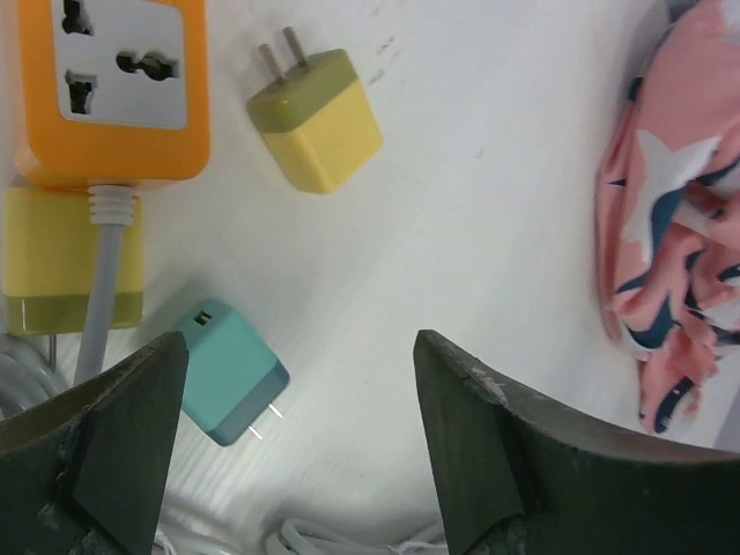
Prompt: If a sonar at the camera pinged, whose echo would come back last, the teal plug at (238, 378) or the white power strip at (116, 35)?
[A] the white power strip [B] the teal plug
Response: [B] the teal plug

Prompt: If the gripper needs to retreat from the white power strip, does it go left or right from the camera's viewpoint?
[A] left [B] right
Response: [B] right

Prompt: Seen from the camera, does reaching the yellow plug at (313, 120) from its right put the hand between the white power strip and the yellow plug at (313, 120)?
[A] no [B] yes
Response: [A] no

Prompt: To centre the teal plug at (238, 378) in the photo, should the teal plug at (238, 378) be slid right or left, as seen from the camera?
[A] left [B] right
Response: [B] right

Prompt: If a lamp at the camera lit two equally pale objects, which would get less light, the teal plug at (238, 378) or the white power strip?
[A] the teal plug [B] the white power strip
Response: [A] the teal plug

